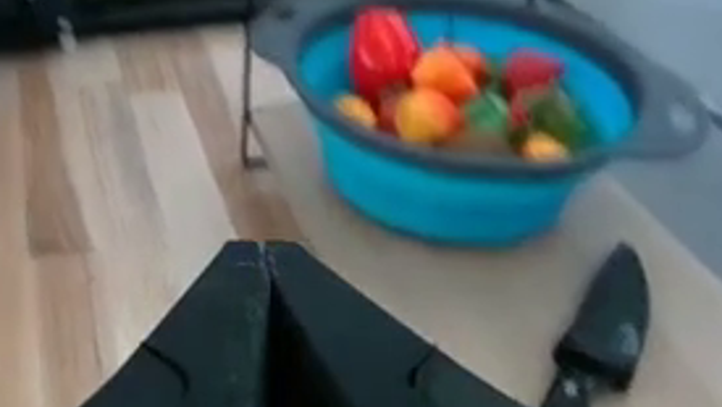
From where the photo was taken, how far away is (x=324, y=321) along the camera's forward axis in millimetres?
83

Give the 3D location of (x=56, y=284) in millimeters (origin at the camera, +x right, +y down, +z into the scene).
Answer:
(-181, 50, 493)

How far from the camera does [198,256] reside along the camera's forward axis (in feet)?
1.741

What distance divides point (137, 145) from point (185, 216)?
0.298 ft

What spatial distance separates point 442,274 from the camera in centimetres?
47.2

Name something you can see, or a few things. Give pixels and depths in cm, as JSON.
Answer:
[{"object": "fruit", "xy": [458, 82], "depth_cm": 49.5}]

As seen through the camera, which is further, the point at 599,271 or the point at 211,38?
the point at 211,38

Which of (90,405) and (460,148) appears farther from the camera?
(460,148)

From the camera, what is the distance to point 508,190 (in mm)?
440

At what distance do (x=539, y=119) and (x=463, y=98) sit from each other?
45 mm

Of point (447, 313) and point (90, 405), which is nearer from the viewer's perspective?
point (90, 405)

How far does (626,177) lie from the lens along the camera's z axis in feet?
7.135

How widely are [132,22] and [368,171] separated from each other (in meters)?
0.394

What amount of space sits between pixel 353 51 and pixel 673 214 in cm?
169.8

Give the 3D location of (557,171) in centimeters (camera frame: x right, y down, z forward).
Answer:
(8.9, -1.6, 42.7)

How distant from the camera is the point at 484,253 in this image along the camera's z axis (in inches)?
19.08

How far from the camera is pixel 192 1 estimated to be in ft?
2.598

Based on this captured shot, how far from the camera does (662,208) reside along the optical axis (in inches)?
82.64
